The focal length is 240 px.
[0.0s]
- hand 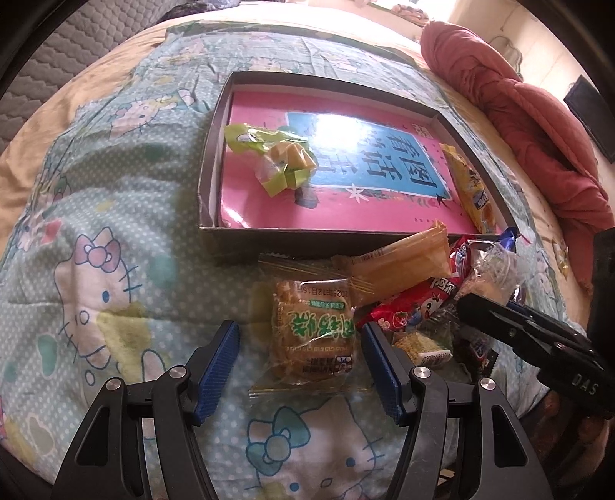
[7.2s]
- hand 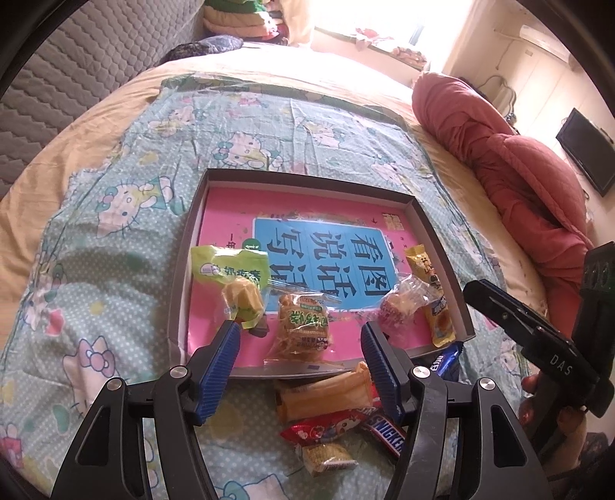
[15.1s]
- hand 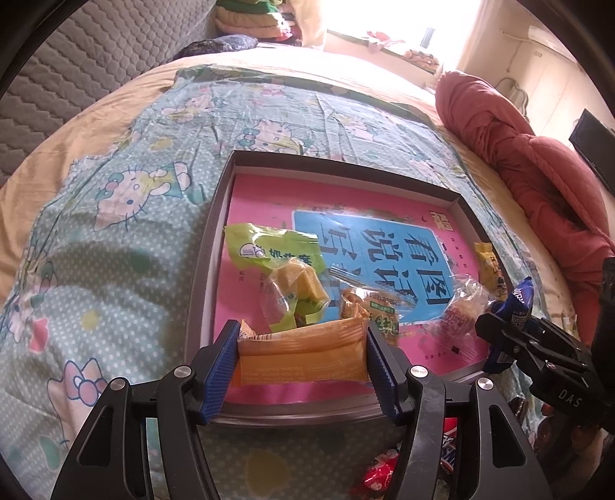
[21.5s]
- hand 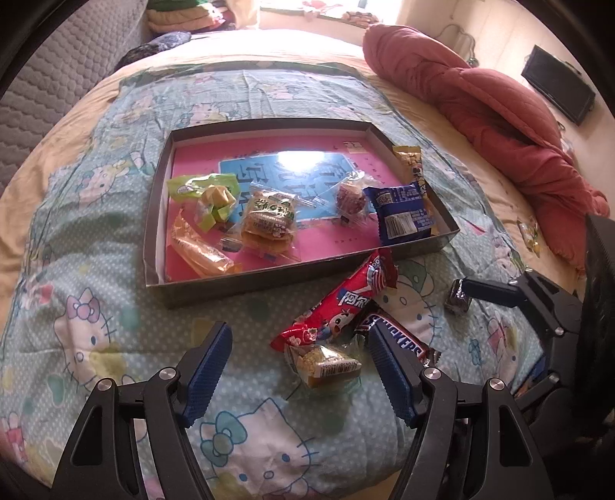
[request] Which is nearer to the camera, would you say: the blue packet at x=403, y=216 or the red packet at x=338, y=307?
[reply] red packet
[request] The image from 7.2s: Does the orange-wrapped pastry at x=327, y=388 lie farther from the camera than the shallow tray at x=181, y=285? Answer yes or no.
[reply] no
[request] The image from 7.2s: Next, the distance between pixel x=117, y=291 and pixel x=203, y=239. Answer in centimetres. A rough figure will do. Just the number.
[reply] 11
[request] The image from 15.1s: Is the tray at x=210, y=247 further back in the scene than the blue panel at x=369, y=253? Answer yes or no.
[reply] no
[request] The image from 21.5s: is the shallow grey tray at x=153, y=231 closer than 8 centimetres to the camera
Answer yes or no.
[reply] no
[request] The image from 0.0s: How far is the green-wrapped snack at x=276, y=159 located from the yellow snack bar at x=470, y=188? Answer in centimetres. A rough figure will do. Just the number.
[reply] 20
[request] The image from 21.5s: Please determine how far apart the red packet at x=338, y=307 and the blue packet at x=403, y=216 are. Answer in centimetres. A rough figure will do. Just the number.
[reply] 11
